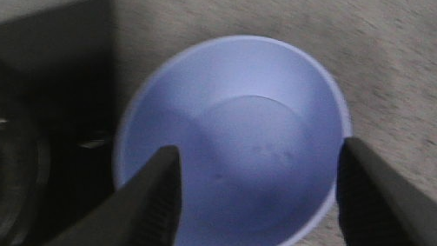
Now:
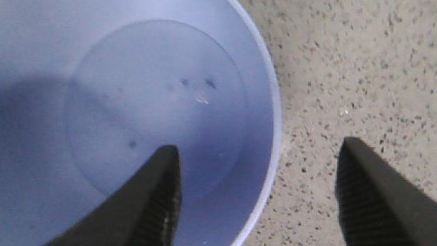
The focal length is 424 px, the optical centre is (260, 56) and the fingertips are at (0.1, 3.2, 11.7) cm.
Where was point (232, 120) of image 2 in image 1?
[296, 183]
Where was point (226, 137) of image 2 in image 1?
[289, 191]
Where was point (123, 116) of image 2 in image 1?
[219, 156]
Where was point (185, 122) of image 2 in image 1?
[261, 174]
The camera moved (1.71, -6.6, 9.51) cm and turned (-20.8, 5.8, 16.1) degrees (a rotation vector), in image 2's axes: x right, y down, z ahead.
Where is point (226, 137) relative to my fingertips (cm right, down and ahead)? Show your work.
In image 1: (289, 191)
Lens distortion: small
Without the rotation = (289, 191) rotated by (20.8, -5.8, -16.1) degrees = (259, 28)
Shift in y = 28 - 137 = -109 px
Pixels from centre = 28 - 56 = -28 px
Depth = (focal length · move down - pixels from centre · move ahead) / shift = (424 · (-6.6) - (-28) · 9.51) / (-109) = (-2798.4 - (-266.28)) / (-109) = -2532.12 / (-109) = 23.2 cm
Right of the camera = (x - centre x) · depth / focal length = (226 - 260) · 23.2 / 424 = -1.9 cm
Down from the camera = (y - centre y) · depth / focal length = (137 - 56) · 23.2 / 424 = 4.4 cm
From the fingertips = (right, down, depth) - fingertips = (-1.9, 4.4, 23.2) - (0.1, 3.2, 11.7) = (-2.0, 1.2, 11.5) cm
If I closed now, would that point be between the fingertips? no
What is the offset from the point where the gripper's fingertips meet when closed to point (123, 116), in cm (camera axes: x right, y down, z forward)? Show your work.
In image 1: (219, 156)
Lens distortion: small
Without the rotation = (219, 156) rotated by (20.8, -5.8, -16.1) degrees = (184, 16)
Shift in y = 16 - 116 = -100 px
Pixels from centre = 16 - 56 = -40 px
Depth = (focal length · move down - pixels from centre · move ahead) / shift = (424 · (-6.6) - (-40) · 9.51) / (-100) = (-2798.4 - (-380.4)) / (-100) = -2418 / (-100) = 24.2 cm
Right of the camera = (x - centre x) · depth / focal length = (123 - 260) · 24.2 / 424 = -7.8 cm
Down from the camera = (y - centre y) · depth / focal length = (116 - 56) · 24.2 / 424 = 3.4 cm
From the fingertips = (right, down, depth) - fingertips = (-7.8, 3.4, 24.2) - (0.1, 3.2, 11.7) = (-7.9, 0.2, 12.5) cm
If I closed now, would that point be between the fingertips? no
